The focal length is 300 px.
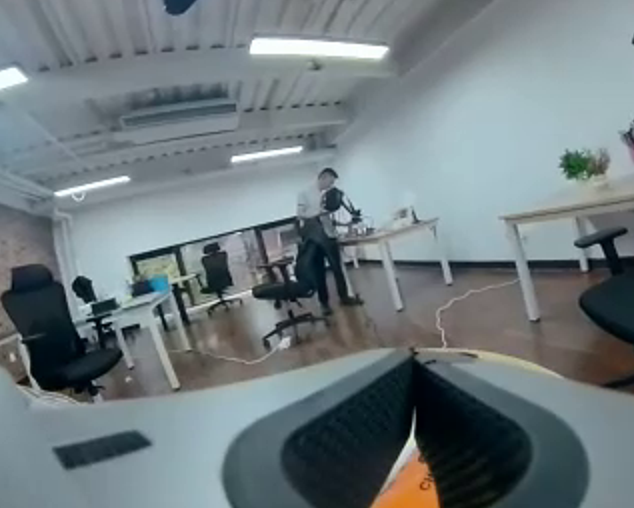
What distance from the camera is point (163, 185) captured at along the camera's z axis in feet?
16.541

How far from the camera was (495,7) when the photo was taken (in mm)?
1804

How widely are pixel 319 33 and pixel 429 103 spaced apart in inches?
58.05

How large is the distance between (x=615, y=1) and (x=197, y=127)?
4.463 m

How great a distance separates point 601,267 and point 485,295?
1.064 m

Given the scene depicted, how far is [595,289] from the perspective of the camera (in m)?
0.838

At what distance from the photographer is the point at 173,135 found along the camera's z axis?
3.742 meters

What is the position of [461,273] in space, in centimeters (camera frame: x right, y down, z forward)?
(165.6, 26.6, 329.3)

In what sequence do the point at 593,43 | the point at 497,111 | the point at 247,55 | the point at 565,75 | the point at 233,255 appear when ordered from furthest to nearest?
the point at 233,255, the point at 247,55, the point at 497,111, the point at 565,75, the point at 593,43

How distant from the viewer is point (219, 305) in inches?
228.65

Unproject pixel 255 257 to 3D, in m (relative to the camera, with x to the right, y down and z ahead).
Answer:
(-1.235, 0.069, 6.287)

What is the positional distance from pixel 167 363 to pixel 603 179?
11.658ft

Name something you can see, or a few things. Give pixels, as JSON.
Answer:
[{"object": "orange box", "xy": [397, 507]}]

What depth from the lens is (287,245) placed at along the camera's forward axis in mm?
6164

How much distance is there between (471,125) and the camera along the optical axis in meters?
2.606

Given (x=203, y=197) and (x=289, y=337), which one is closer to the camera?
(x=289, y=337)

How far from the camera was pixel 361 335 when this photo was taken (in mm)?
2603

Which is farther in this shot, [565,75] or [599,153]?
[565,75]
